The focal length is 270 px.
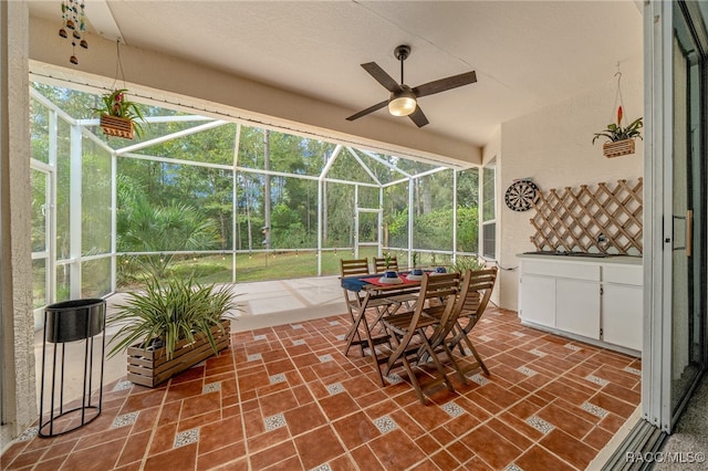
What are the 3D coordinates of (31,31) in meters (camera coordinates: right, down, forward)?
(-2.47, -1.56, 2.05)

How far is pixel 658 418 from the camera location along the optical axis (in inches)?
53.5

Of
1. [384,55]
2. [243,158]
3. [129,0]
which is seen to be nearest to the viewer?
[129,0]

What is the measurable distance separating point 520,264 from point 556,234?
637mm

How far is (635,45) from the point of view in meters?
2.37

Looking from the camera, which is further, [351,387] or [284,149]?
[284,149]

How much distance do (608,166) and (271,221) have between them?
5.47 m

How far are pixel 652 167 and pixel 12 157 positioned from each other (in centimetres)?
329

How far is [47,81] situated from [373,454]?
153 inches

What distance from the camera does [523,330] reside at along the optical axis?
3.29 metres

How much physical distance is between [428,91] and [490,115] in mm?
2113

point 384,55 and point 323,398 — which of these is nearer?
point 323,398

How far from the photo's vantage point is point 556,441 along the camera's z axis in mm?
1541

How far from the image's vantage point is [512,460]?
1.41 metres

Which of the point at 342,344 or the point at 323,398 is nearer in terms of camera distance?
the point at 323,398

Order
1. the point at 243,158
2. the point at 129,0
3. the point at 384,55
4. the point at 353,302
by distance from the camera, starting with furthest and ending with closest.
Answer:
1. the point at 243,158
2. the point at 353,302
3. the point at 384,55
4. the point at 129,0

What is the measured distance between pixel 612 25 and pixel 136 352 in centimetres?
461

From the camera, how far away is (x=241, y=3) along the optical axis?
1.93 m

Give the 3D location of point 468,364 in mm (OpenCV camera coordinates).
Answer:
(1043, 1175, 2438)

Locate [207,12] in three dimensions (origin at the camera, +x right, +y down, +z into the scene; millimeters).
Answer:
(-1099, -1672, 2006)

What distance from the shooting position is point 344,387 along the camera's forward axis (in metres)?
2.08

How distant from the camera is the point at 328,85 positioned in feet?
9.84

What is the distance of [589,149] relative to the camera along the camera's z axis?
3.24 m
